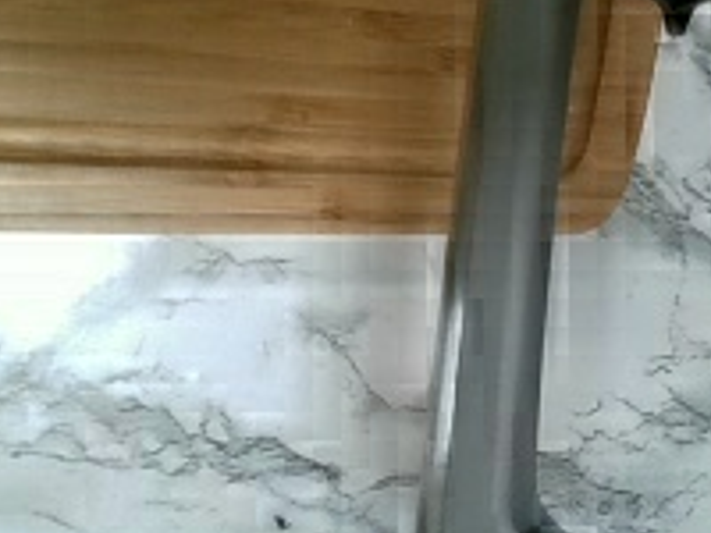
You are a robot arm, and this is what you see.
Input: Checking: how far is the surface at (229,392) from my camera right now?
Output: About 28.2 cm.
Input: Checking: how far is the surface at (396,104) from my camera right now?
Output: About 26.6 cm.
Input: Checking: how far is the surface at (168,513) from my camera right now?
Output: About 28.1 cm.
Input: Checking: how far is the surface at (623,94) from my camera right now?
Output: About 28.2 cm.
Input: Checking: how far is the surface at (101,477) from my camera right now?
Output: About 27.6 cm.
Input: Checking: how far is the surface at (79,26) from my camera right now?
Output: About 24.6 cm.
